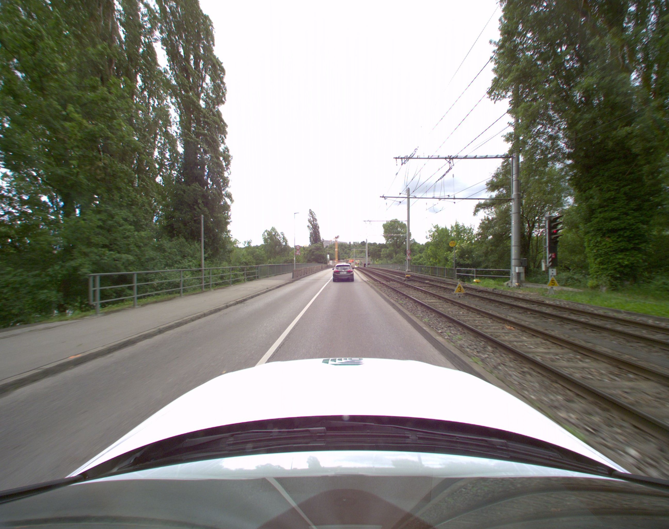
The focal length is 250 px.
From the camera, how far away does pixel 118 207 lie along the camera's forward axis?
11363 mm

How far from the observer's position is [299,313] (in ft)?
25.6

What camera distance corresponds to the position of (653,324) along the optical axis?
20.2ft

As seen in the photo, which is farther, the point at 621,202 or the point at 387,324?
the point at 621,202

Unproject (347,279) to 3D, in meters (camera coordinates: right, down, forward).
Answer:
(0.64, 1.34, 20.85)

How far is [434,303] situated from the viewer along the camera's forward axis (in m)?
10.4

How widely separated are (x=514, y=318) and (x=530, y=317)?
0.62 meters

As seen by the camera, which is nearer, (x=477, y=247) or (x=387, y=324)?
(x=387, y=324)

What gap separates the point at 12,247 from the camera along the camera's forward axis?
13813 mm

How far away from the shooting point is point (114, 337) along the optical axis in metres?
5.24

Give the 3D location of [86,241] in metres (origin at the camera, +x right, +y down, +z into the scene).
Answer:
(-10.68, -0.90, 10.59)

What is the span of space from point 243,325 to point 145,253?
28.5ft

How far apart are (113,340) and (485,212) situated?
79.2 feet

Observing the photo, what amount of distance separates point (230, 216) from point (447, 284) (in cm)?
1677

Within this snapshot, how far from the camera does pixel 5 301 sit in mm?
8428

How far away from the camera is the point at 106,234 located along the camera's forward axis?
431 inches

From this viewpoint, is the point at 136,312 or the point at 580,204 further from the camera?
the point at 580,204

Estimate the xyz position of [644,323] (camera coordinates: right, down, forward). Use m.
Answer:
(7.75, 1.51, 6.36)

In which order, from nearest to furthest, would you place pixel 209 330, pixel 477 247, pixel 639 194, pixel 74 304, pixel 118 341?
pixel 118 341 → pixel 209 330 → pixel 74 304 → pixel 639 194 → pixel 477 247

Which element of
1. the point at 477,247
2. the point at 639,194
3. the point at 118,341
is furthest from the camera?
the point at 477,247

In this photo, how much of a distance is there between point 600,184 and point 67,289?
24.0m

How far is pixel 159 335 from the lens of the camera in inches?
229

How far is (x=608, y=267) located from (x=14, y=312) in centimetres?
2389
